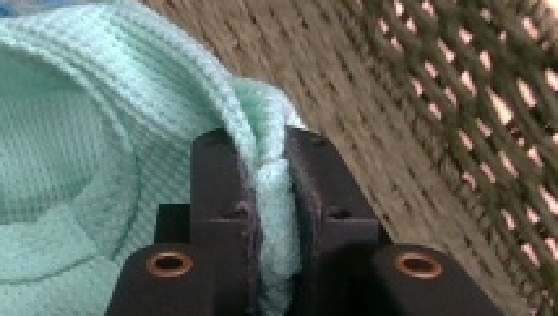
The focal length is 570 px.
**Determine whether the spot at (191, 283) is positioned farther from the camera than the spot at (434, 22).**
no

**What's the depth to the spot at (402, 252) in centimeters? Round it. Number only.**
8

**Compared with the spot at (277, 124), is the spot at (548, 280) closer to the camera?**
no

